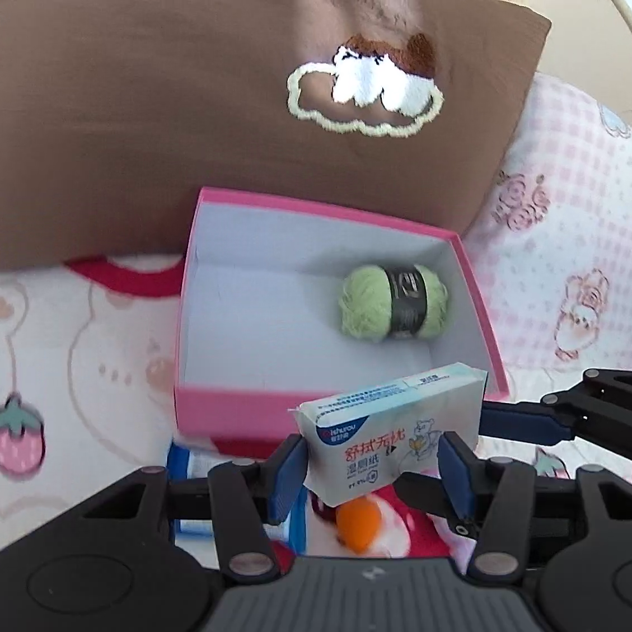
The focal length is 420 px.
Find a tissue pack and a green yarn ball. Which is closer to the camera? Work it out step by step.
Tissue pack: at (371, 435), depth ≈ 14.4 cm
Green yarn ball: at (365, 302), depth ≈ 42.0 cm
Depths: 14.4 < 42.0
Closer: tissue pack
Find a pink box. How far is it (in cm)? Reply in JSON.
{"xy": [262, 345], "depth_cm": 41.6}
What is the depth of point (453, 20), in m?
0.32
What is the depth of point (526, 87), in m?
0.39
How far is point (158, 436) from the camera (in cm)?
32.7
